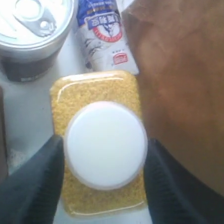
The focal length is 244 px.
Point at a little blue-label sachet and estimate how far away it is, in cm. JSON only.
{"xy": [101, 31], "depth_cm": 25.3}
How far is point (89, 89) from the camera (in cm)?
13.4
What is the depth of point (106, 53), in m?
0.252
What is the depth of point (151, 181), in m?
0.084
